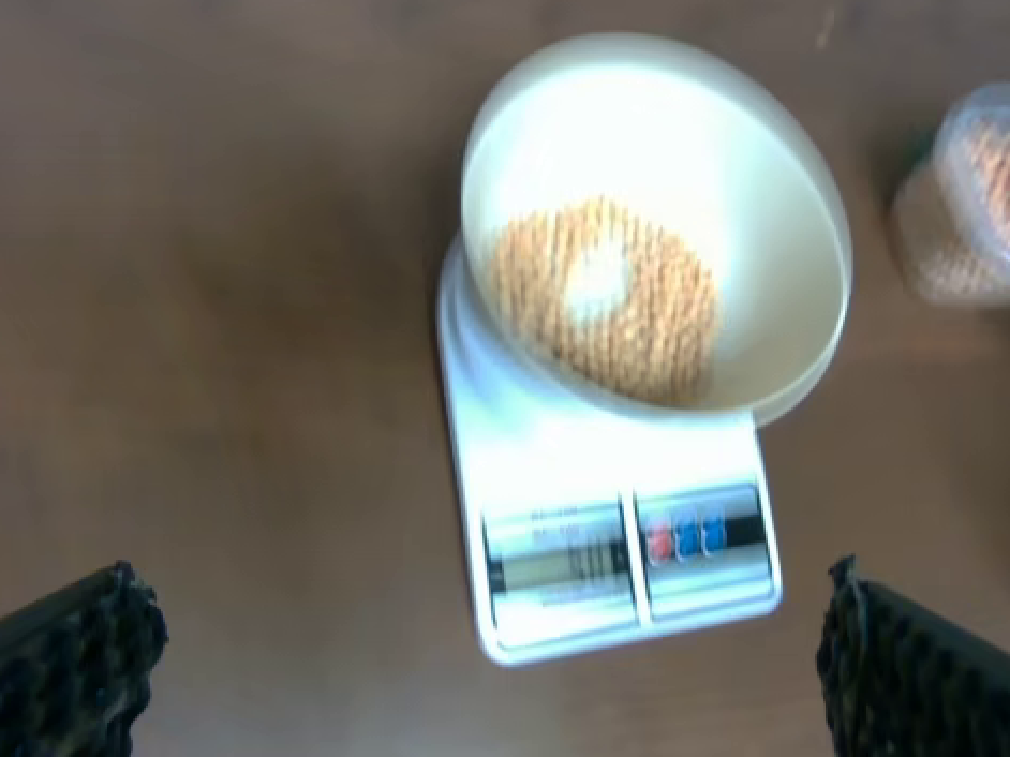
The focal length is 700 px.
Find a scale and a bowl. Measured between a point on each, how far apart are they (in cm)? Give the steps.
Scale: pixel (616, 513), depth ≈ 32.3 cm
Bowl: pixel (622, 121), depth ≈ 32.1 cm
Difference across the image ≈ 18.1 cm
Depth difference = 32.3 - 32.1 = 0.2 cm
Distance = √(difference across the image² + depth difference²) = √(18.1² + 0.2²) = 18.1 cm
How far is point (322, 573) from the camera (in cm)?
30.3
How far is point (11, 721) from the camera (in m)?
0.070
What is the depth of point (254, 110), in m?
0.368
